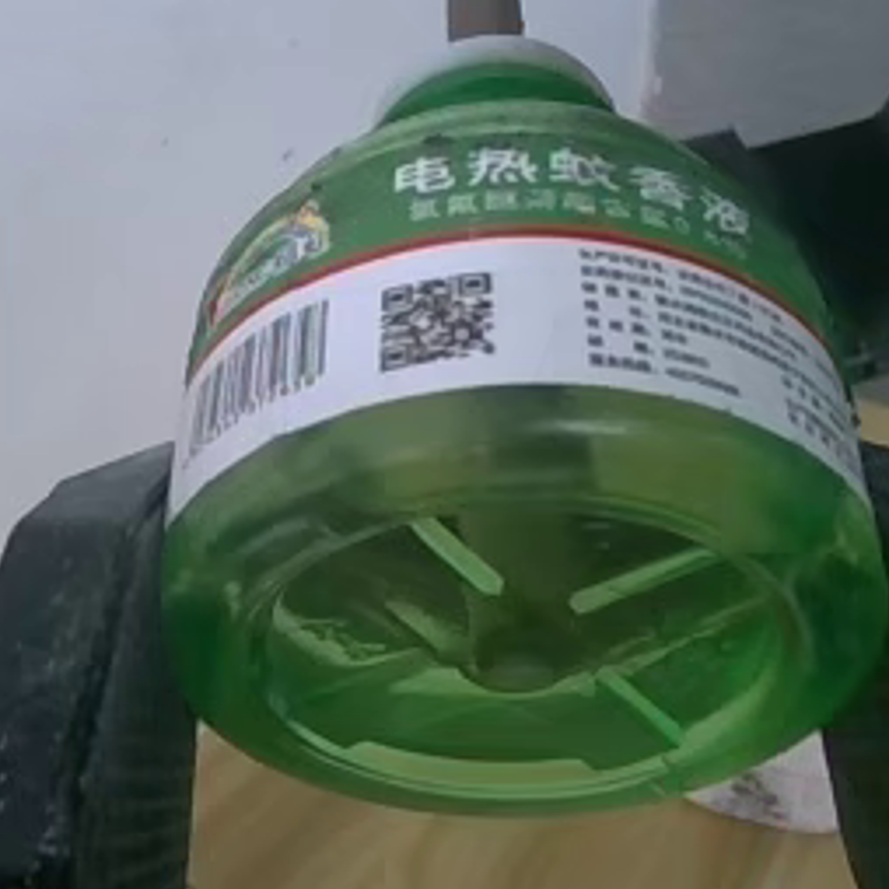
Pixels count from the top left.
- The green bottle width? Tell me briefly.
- My estimate is 4.5 centimeters.
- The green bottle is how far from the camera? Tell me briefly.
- Roughly 6.9 centimeters from the viewpoint.
